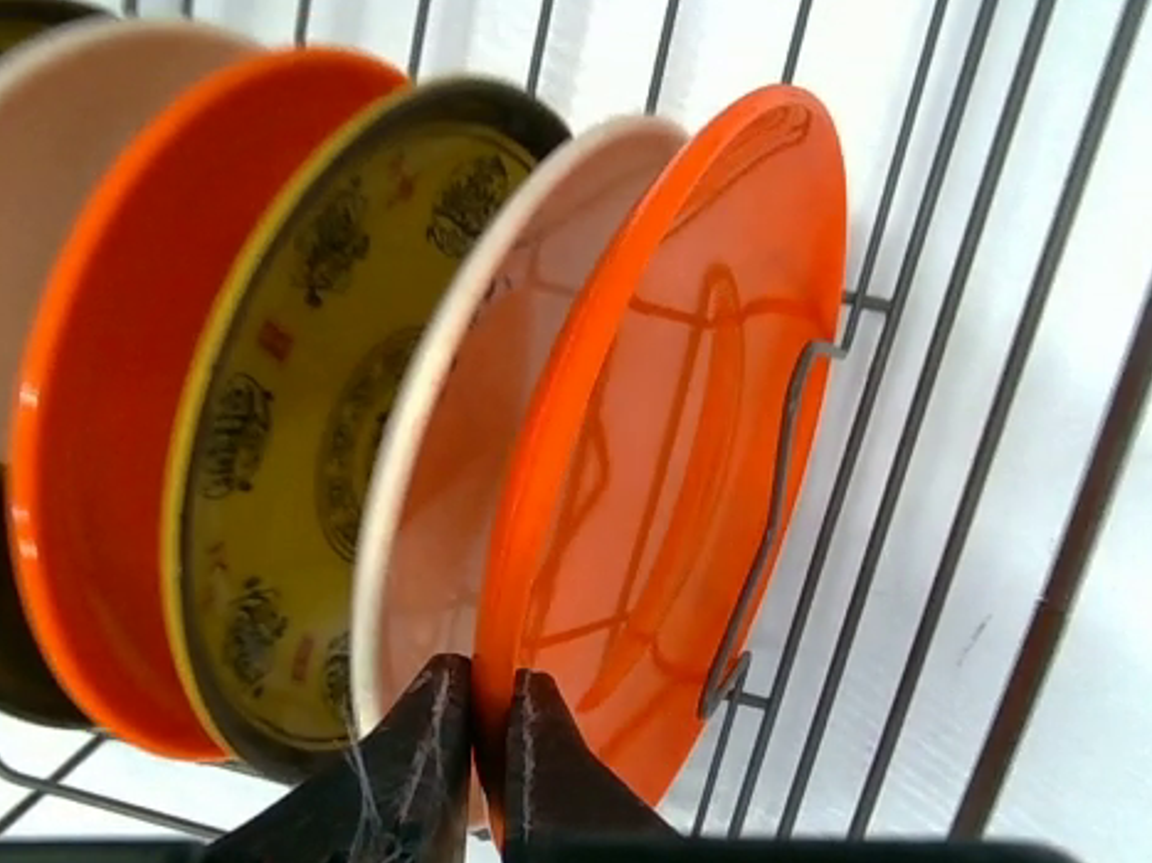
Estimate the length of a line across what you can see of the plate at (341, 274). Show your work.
True size: about 12.2 cm
Edge pixels: (210, 723), (439, 82)
Size in the image = sqrt((439 - 210)^2 + (723 - 82)^2) = 681 px
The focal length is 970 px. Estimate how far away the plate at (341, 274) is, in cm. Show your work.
Depth = focal length * true size / size in the image = 970 * 12.2 / 681 = 17.4 cm
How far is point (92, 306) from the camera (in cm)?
14.9
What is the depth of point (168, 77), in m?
0.18
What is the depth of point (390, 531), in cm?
13.2
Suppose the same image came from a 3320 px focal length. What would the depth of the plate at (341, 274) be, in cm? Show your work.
Depth = focal length * true size / size in the image = 3320 * 12.2 / 681 = 59.5 cm
